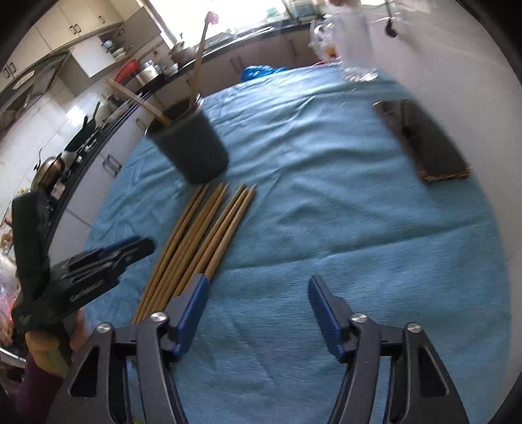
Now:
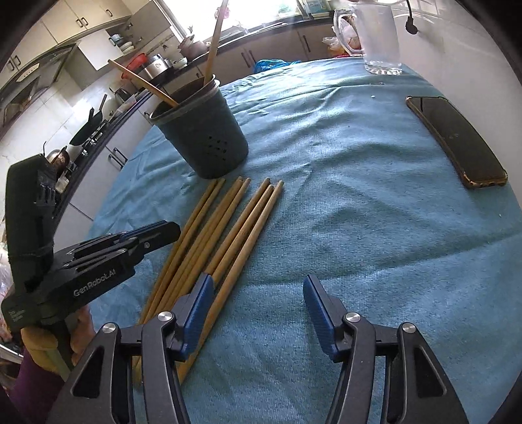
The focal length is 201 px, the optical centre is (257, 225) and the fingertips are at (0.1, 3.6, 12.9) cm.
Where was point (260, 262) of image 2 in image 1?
[235, 251]
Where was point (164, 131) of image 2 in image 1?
[157, 146]
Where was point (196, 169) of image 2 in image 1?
[186, 176]
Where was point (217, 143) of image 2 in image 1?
[202, 155]
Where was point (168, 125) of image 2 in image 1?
[161, 141]
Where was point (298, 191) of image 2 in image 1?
[268, 193]
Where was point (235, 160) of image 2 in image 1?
[218, 168]
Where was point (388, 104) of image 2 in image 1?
[357, 110]
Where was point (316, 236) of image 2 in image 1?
[280, 229]
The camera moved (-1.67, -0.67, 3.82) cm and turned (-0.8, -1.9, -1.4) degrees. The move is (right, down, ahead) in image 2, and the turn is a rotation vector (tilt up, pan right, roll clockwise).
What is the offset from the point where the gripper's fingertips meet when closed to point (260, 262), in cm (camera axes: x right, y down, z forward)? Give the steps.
Match in image 1: (235, 251)
Lens distortion: small
Without the rotation = (235, 251) rotated by (0.8, 1.9, 1.4) degrees = (241, 248)
Shift in x = 241 - 260 = -19 px
Pixels from centre = 241 - 257 = -16 px
Depth = (focal length · move right - pixels from centre · move ahead) / shift = (201 · (-1.67) - (-16) · 3.82) / (-19) = (-335.67 - (-61.12)) / (-19) = -274.55 / (-19) = 14.5 cm
Right of the camera = (x - centre x) · depth / focal length = (260 - 257) · 14.5 / 201 = 0.2 cm
Down from the camera = (y - centre y) · depth / focal length = (262 - 225) · 14.5 / 201 = 2.7 cm
From the fingertips = (right, down, depth) - fingertips = (0.2, 2.7, 14.5) - (0.1, 3.6, 12.9) = (0.1, -0.9, 1.6) cm
If I closed now, would that point be between the fingertips? no
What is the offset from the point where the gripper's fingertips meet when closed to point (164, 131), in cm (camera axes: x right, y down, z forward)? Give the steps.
Match in image 1: (157, 146)
Lens distortion: too large to triangulate
Depth ≈ 16.9 cm
Right of the camera ≈ -9.2 cm
Down from the camera ≈ -9.4 cm
From the fingertips = (right, down, depth) - fingertips = (-9.2, -9.4, 16.9) - (0.1, 3.6, 12.9) = (-9.3, -13.0, 4.0) cm
If I closed now, would that point be between the fingertips? no
